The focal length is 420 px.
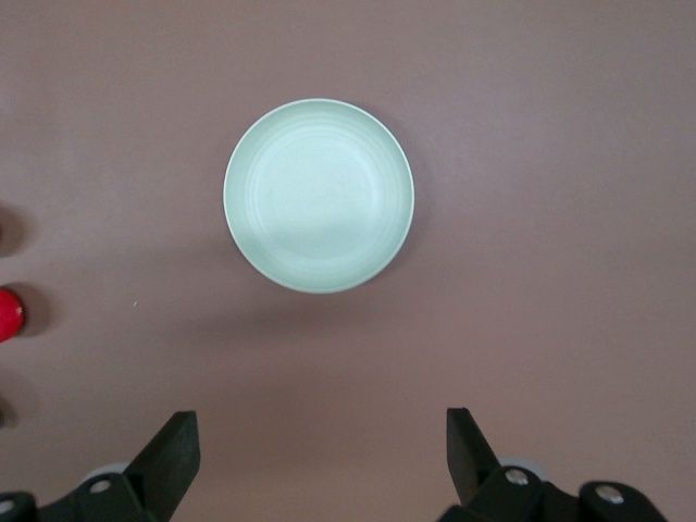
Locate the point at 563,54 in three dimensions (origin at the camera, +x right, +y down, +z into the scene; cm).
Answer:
(24.6, -24.0, 48.1)

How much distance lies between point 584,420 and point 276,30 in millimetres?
627

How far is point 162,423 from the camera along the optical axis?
57.8cm

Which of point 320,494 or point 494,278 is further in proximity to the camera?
point 320,494

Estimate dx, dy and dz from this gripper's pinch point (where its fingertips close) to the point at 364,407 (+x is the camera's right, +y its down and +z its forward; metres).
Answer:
(0.030, 0.133, 0.397)

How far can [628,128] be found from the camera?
49.0 centimetres

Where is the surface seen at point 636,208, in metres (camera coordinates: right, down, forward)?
(0.346, -0.066, 0.504)

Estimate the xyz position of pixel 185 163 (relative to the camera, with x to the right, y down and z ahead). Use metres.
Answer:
(-0.205, -0.123, 0.521)

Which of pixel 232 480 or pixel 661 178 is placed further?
pixel 232 480

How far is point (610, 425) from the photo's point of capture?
1.808 feet

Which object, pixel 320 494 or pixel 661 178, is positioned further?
pixel 320 494

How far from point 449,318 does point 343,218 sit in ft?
0.609

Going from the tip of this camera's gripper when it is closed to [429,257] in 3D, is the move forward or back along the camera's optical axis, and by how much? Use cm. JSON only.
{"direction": "forward", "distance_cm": 36.2}

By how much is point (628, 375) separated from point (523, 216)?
0.825 feet

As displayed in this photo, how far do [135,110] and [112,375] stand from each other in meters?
0.352

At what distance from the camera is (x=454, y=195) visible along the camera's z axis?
0.513 m

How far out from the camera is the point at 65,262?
0.547 meters

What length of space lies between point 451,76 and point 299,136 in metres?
0.193

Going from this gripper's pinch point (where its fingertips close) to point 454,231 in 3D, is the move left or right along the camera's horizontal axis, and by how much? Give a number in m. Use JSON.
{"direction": "right", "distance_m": 0.138}

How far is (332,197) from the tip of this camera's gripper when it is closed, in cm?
38.0

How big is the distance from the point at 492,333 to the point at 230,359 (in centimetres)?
34.4

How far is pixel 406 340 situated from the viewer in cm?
54.4

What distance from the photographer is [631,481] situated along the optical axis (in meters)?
0.563

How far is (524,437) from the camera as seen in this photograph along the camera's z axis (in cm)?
55.9

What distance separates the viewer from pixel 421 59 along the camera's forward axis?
0.490 meters
